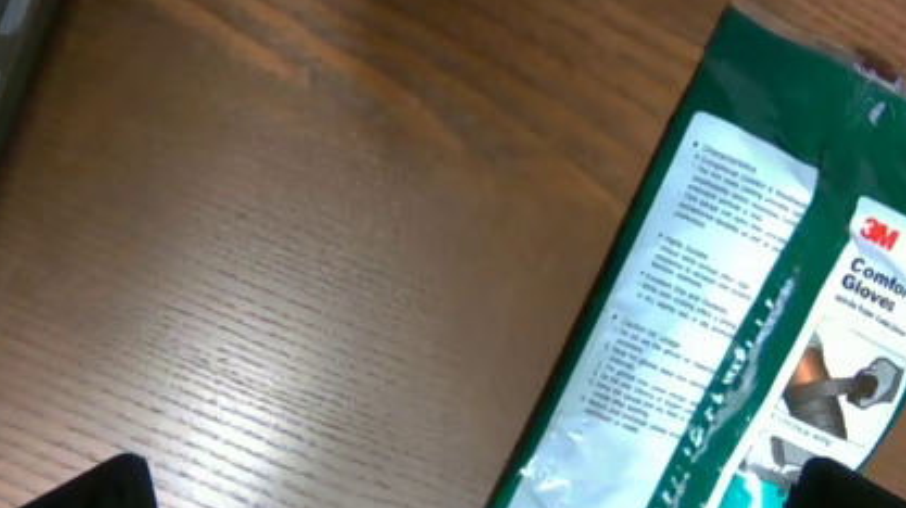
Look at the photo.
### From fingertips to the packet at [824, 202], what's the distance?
From the end effector fingertips to the packet at [824, 202] it is 21.2 cm.

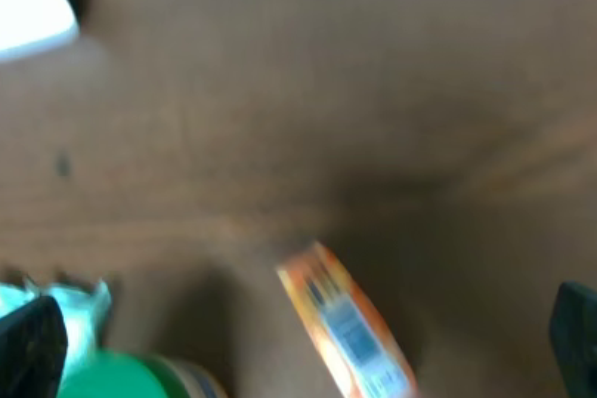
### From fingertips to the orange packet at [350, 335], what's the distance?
From the end effector fingertips to the orange packet at [350, 335] it is 11.9 cm.

